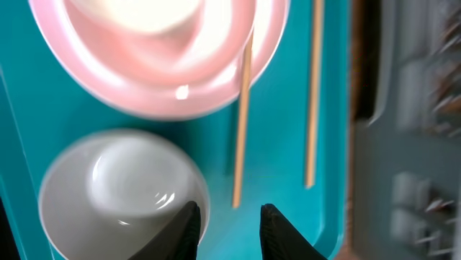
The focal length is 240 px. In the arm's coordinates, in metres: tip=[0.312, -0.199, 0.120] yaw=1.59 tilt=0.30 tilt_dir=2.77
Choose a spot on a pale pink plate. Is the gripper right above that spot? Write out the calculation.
Pale pink plate: at (184, 101)
Going straight down, the gripper lands at: (214, 143)
Error right in the image ≈ -0.025 m
Error up in the image ≈ 0.039 m
Image right, in the arm's axes = (cos(yaw), sin(yaw)) = (cos(1.59), sin(1.59)) = (-0.019, 1.000)
Image up, in the arm's axes = (-sin(yaw), cos(yaw)) = (-1.000, -0.019)
Move = error right × image right + error up × image up = -0.025 × (-0.019, 1.000) + 0.039 × (-1.000, -0.019) = (-0.039, -0.026) m
New position = tip + move = (0.312, -0.199) + (-0.039, -0.026) = (0.273, -0.225) m
Length of the move = √((-0.039)² + (-0.026)²) = 0.047 m
Lined up (within 0.02 m)? 0.047 ≥ 0.02, so no
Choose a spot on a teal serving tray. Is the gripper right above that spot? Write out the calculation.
Teal serving tray: at (52, 113)
Going straight down, the gripper lands at: (214, 143)
Error right in the image ≈ -0.138 m
Error up in the image ≈ 0.030 m
Image right, in the arm's axes = (cos(yaw), sin(yaw)) = (cos(1.59), sin(1.59)) = (-0.019, 1.000)
Image up, in the arm's axes = (-sin(yaw), cos(yaw)) = (-1.000, -0.019)
Move = error right × image right + error up × image up = -0.138 × (-0.019, 1.000) + 0.030 × (-1.000, -0.019) = (-0.027, -0.139) m
New position = tip + move = (0.312, -0.199) + (-0.027, -0.139) = (0.285, -0.338) m
Length of the move = √((-0.027)² + (-0.139)²) = 0.142 m
Lined up (within 0.02 m)? 0.142 ≥ 0.02, so no
